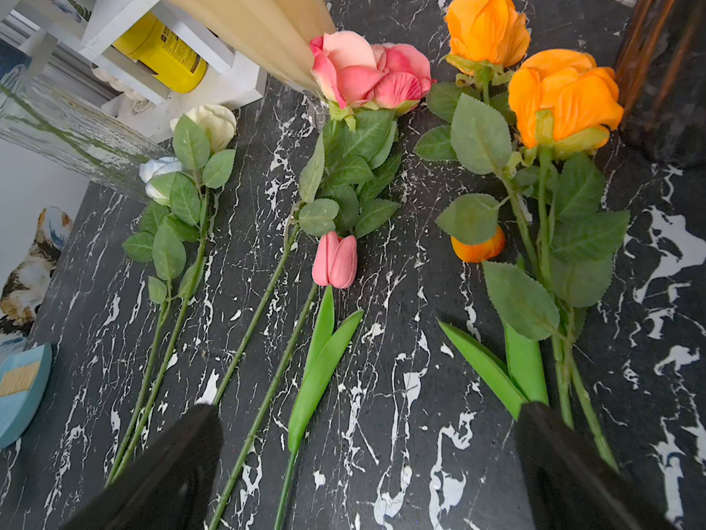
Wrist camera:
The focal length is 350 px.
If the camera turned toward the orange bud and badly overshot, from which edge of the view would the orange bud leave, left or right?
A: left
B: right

A

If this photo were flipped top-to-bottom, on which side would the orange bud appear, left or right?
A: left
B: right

B

